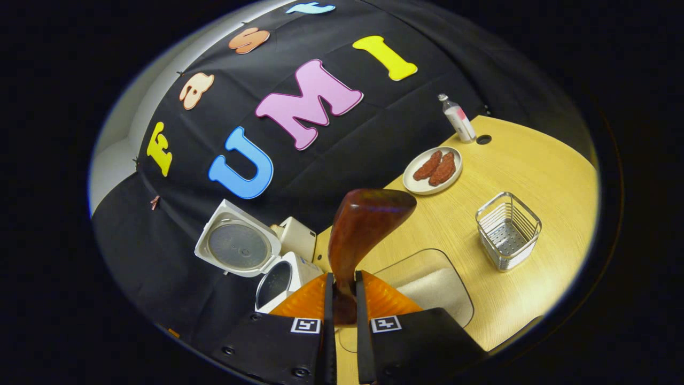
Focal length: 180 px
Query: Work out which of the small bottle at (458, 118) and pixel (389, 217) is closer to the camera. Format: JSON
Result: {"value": "pixel (389, 217)"}
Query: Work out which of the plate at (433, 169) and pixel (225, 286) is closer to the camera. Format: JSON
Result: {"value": "plate at (433, 169)"}
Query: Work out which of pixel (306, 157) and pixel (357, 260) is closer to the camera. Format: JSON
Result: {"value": "pixel (357, 260)"}
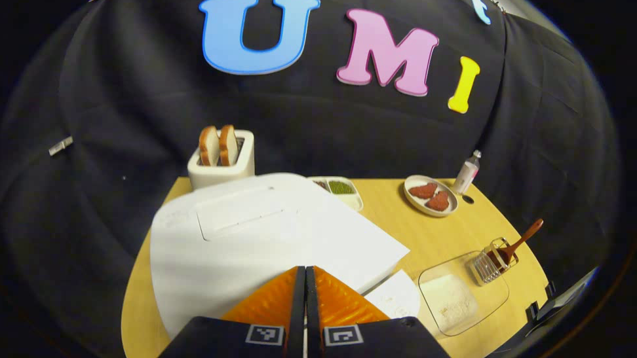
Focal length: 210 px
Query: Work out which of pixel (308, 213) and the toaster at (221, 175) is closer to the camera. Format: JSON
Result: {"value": "pixel (308, 213)"}
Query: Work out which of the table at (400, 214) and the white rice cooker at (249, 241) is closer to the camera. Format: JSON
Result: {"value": "white rice cooker"}
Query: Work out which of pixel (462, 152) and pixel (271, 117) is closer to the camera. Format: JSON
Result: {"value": "pixel (271, 117)"}
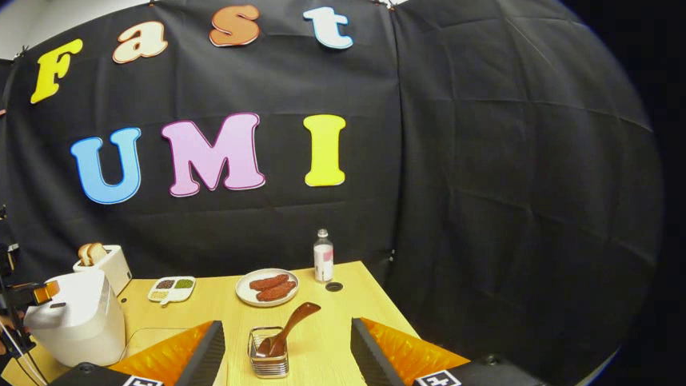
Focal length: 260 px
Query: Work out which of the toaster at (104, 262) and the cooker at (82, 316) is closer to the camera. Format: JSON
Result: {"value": "cooker"}
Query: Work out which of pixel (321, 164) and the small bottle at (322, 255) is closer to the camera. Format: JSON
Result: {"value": "small bottle at (322, 255)"}
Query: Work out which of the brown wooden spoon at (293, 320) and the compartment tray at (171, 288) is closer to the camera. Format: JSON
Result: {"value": "brown wooden spoon"}
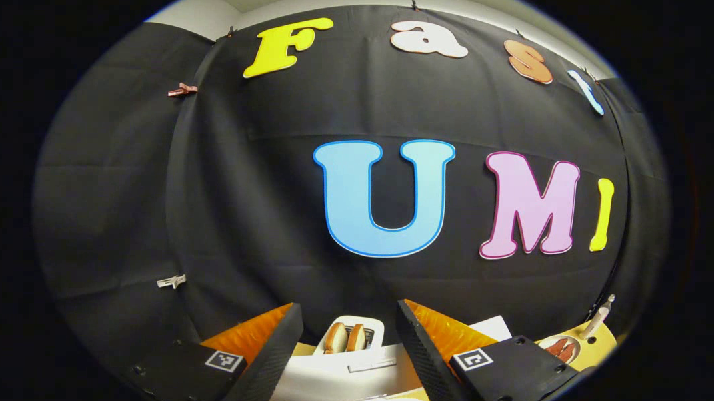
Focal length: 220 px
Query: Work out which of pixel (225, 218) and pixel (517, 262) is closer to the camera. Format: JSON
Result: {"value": "pixel (517, 262)"}
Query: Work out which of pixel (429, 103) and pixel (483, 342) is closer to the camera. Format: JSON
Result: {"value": "pixel (483, 342)"}
